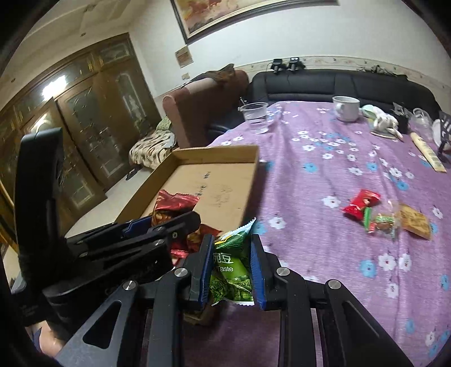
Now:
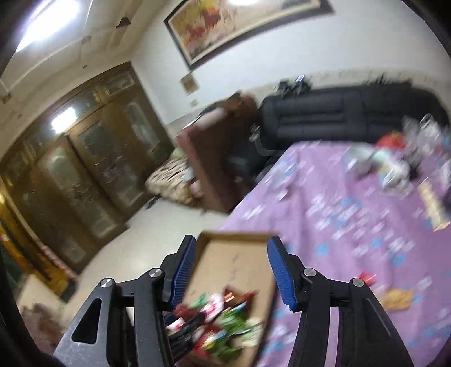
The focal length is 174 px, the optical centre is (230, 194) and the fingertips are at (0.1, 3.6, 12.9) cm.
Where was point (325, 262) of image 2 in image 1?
[313, 178]
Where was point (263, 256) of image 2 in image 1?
[239, 173]
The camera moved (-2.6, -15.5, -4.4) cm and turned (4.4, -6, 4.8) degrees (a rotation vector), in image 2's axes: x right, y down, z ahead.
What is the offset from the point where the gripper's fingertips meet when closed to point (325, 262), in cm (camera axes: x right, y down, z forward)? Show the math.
Same point in image 1: (313, 178)
Lens distortion: too large to triangulate
Depth by eye ≈ 29.0 cm
Right of the camera ≈ 18.9 cm
Down from the camera ≈ 13.5 cm
From the fingertips = (right, down, depth) - fingertips = (18.9, 13.5, 29.0) - (0.1, 3.6, 12.9) = (18.8, 9.9, 16.1) cm
Would closing now pinch that exact spot? no
